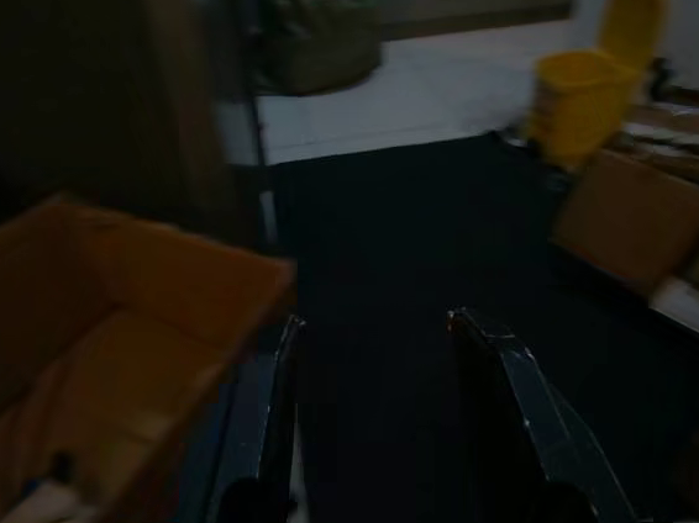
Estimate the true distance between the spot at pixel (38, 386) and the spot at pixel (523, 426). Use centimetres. 63.1 cm
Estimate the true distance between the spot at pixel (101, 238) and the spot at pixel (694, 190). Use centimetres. 96.3 cm
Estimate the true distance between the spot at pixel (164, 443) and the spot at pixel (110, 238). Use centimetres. 29.8 cm
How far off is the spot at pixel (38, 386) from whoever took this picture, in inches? 22.3 in
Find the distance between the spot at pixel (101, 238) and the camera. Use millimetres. 565 mm
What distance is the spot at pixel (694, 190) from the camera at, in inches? 35.9 in
